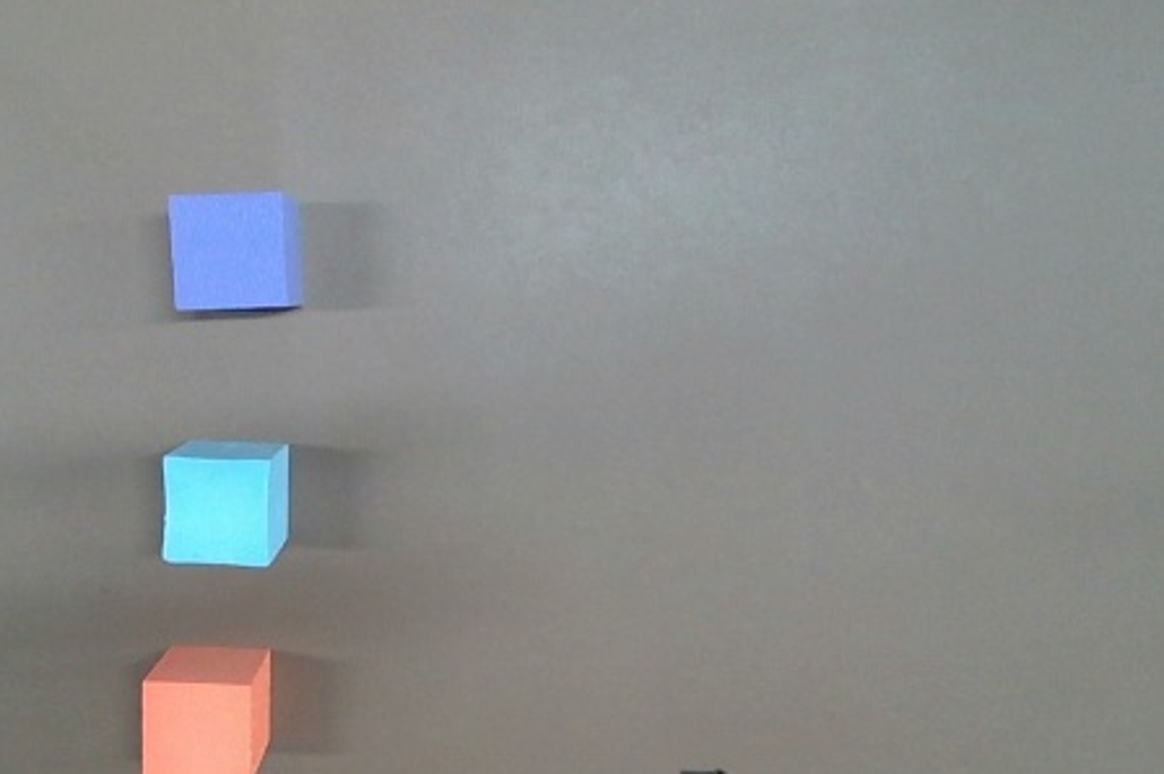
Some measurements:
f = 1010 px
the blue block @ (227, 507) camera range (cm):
53
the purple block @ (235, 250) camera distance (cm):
52
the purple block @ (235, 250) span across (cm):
7
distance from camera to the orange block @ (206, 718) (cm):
56
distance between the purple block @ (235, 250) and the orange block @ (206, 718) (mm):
258
